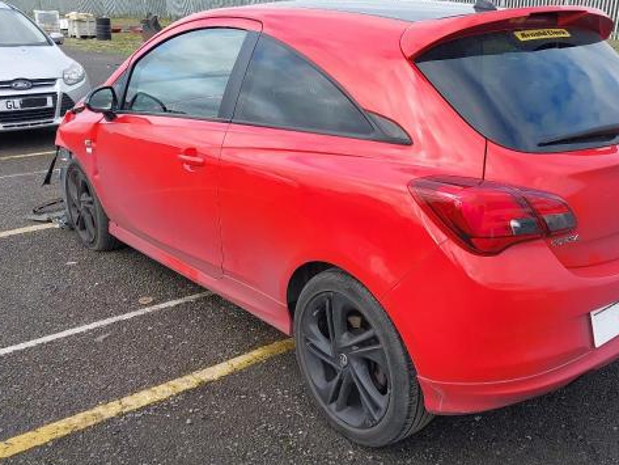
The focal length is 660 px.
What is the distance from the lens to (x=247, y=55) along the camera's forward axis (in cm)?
306

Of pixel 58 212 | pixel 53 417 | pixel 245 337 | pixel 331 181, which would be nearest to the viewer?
pixel 331 181

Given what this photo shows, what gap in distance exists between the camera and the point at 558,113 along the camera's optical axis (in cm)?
232

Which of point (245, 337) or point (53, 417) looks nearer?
point (53, 417)

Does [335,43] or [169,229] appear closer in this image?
[335,43]

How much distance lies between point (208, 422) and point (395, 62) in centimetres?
166

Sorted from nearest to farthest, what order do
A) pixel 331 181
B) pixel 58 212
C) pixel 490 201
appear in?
pixel 490 201 < pixel 331 181 < pixel 58 212

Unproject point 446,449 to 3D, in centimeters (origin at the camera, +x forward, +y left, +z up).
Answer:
(258, -54, -85)

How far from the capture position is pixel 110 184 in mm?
4200

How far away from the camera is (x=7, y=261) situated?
471 cm

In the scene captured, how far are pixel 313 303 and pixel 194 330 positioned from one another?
116cm

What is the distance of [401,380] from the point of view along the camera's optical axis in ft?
7.68

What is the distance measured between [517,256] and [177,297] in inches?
97.1

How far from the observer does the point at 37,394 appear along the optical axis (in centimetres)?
307

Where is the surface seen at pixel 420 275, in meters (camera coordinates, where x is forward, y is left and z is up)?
(2.15, -0.36, -0.14)

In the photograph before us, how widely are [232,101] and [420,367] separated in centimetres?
155

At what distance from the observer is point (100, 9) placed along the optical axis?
43.3m

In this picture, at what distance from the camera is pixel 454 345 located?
2131mm

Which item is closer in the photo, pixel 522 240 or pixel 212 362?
pixel 522 240

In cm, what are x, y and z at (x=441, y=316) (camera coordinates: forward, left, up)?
(213, -43, -27)

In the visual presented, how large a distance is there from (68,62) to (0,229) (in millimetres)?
4091

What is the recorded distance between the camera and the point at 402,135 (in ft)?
7.56

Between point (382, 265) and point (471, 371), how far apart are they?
1.50 ft
